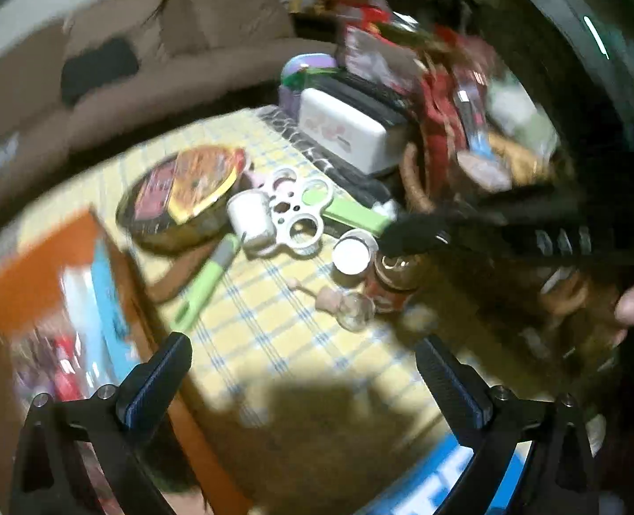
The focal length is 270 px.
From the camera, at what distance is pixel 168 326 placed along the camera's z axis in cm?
23.3

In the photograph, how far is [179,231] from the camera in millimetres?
237

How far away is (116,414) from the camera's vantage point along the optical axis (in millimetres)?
53

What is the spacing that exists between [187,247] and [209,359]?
0.123 metres

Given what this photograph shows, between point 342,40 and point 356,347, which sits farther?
point 342,40

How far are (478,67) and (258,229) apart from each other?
1.701 feet

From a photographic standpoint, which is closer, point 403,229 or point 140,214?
point 403,229

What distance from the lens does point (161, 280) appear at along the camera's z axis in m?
0.247

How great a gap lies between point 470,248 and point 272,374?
7.73 inches

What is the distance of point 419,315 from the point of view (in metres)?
0.265

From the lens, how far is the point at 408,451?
18.3cm

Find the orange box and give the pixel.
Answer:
(44,280)

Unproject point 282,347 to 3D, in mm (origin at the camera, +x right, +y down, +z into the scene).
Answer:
(-31, 82, 240)

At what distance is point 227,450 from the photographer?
176 millimetres

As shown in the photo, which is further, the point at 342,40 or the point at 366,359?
the point at 342,40

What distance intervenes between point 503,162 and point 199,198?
47.5 centimetres

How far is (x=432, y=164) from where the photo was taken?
0.330m

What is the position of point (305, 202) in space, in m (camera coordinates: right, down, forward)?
(-0.013, -0.060, 0.295)
